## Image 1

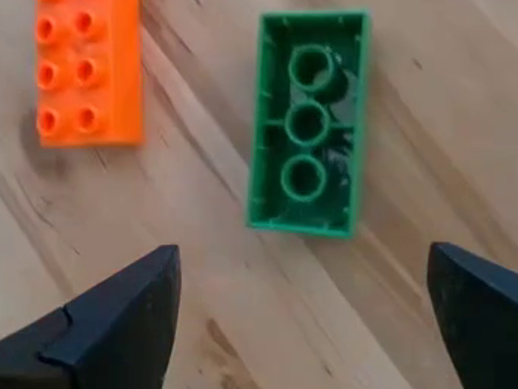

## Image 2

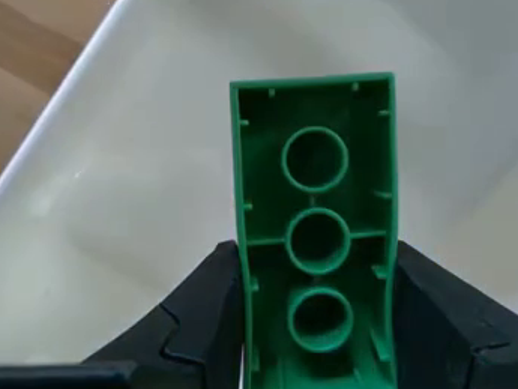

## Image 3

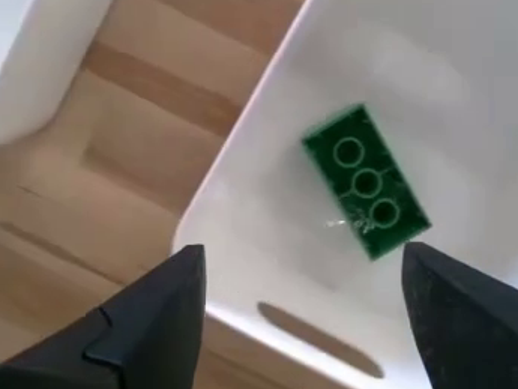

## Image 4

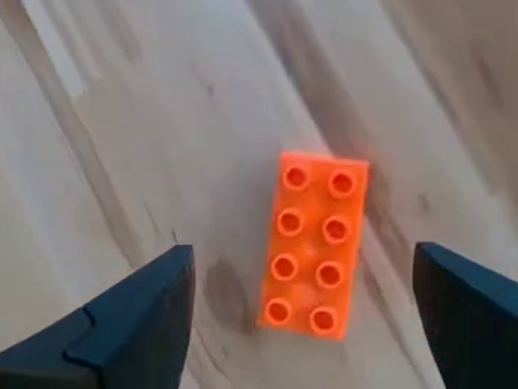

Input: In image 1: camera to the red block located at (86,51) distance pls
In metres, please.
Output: Roughly 0.166 meters from the viewpoint.
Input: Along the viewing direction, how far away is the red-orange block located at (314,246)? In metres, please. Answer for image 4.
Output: Estimated at 0.173 meters.
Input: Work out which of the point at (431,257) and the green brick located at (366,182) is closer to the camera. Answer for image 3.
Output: The point at (431,257) is closest.
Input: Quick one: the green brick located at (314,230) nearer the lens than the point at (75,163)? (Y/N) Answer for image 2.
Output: Y
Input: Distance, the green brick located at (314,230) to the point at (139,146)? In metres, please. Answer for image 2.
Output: About 0.082 meters apart.
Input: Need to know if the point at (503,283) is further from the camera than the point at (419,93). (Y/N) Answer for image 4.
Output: N
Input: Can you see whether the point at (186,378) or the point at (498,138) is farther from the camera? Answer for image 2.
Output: the point at (498,138)
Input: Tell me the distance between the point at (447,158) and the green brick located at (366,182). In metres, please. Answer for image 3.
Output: Close to 0.050 meters.
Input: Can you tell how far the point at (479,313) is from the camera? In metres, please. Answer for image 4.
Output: That's 0.078 meters.
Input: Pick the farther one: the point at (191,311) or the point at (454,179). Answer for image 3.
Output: The point at (454,179) lies farther out.
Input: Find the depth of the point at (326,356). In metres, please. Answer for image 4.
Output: About 0.196 meters from the camera.
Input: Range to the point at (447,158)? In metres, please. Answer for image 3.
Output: It's 0.242 meters away.
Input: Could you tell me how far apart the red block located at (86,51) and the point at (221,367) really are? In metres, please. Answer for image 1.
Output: Straight line: 0.121 meters.
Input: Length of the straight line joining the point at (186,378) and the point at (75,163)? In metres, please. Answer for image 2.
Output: About 0.116 meters, straight-line.
